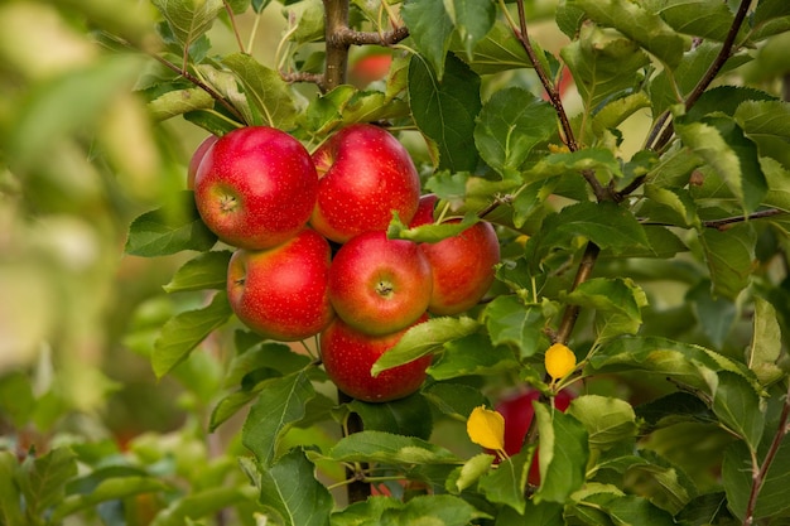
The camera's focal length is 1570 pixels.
**Question:** Could you tell me the width of the cluster of apple at (335, 247)?
**Answer:** 0.174 meters

**Question:** the apple at (255, 187) broader than 0.053 meters
(yes/no)
**Answer:** yes

**Question:** i need the depth for the cluster of apple at (335, 247)
**Answer:** 1.008 meters

**Question:** Determine the length of the green leaf at (668, 361).
**Answer:** 0.095 meters

